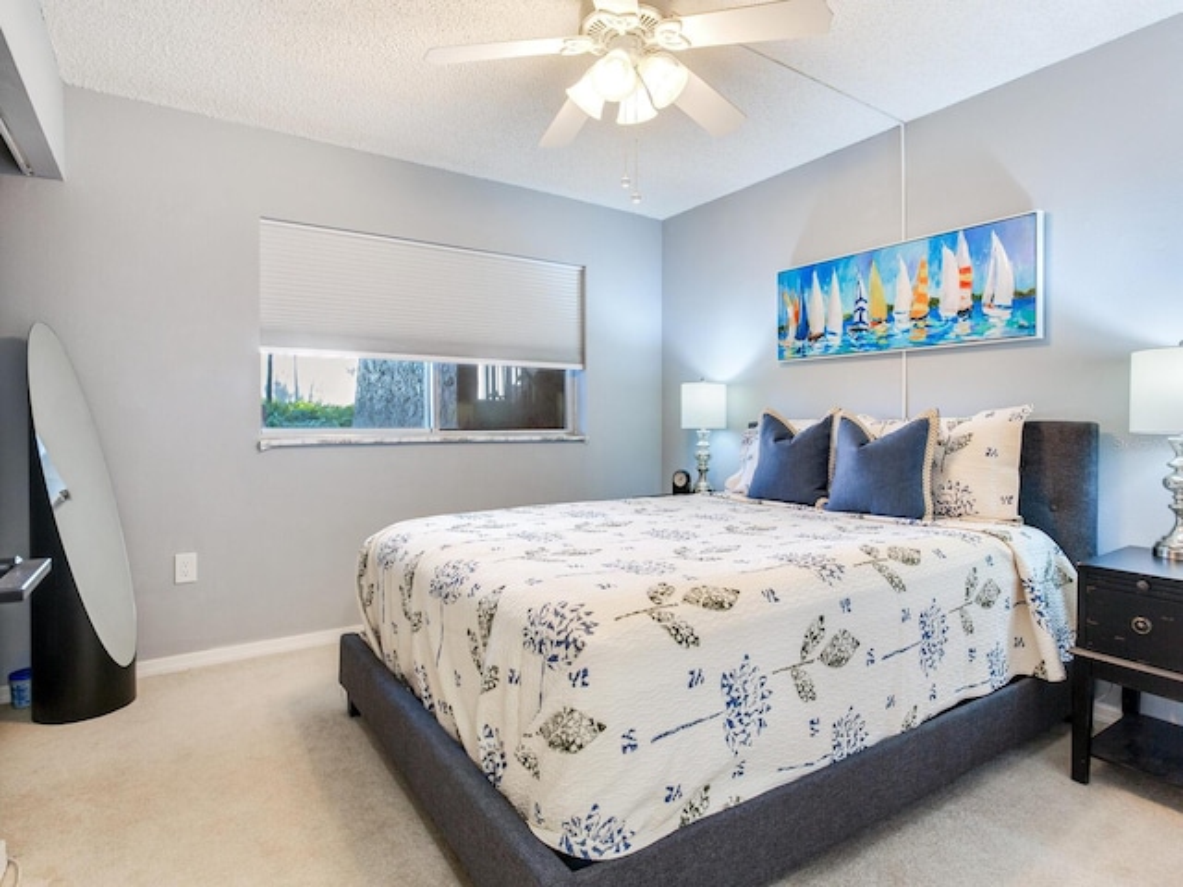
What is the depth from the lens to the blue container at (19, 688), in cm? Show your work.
Edges: (19, 668), (19, 709)
Actual size parallel to the image plane ≈ 15.8 cm
Size in the image = 709 - 668 = 41 px
Focal length ≈ 650 px
Distance = focal length × actual size / size in the image = 650 × 15.8 / 41 = 250.5 cm
